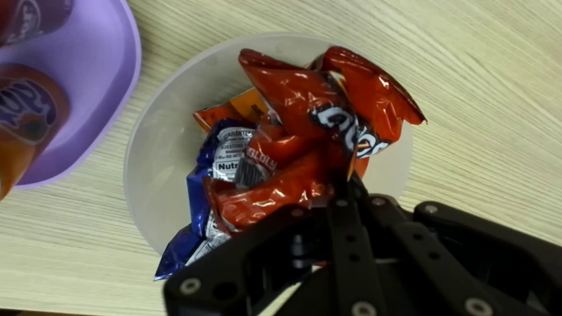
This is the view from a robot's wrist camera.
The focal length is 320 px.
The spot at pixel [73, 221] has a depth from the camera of 11.6 in.
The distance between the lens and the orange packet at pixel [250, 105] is 9.3 in.
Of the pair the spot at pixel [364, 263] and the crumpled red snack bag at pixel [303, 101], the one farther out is the crumpled red snack bag at pixel [303, 101].
